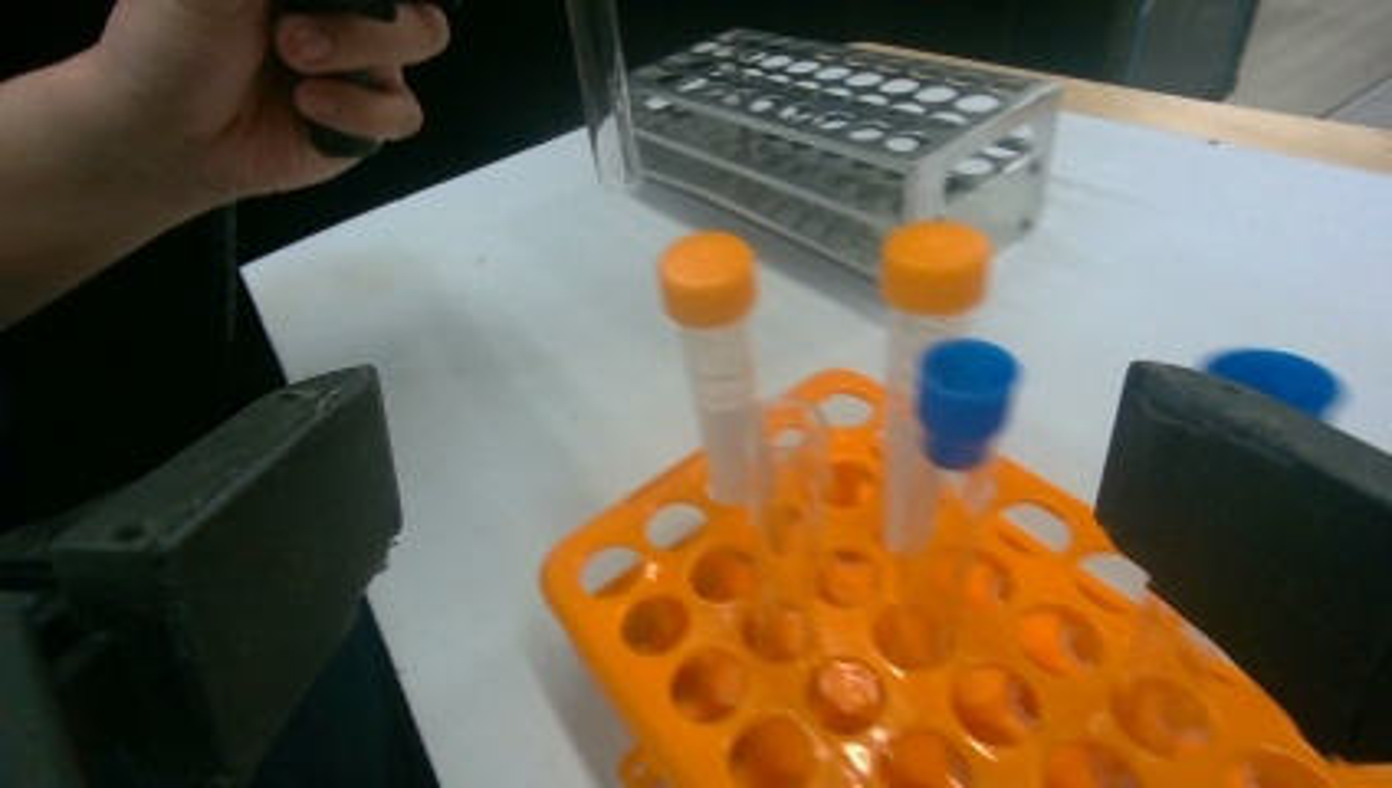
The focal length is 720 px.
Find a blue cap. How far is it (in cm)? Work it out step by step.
Location: (970, 369)
Edge pixels: (960, 469), (971, 338)
Size in pixels = sqrt((971 - 960)**2 + (469 - 338)**2) = 131 px
Actual size ~ 2.3 cm
Distance = focal length * actual size / size in pixels = 720 * 2.3 / 131 = 12.6 cm
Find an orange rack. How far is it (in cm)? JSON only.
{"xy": [1075, 697], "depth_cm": 15.0}
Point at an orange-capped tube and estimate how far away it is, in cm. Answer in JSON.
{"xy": [934, 270], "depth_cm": 13.5}
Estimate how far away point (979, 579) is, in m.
0.180
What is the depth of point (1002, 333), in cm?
31.6
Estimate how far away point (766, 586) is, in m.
0.181
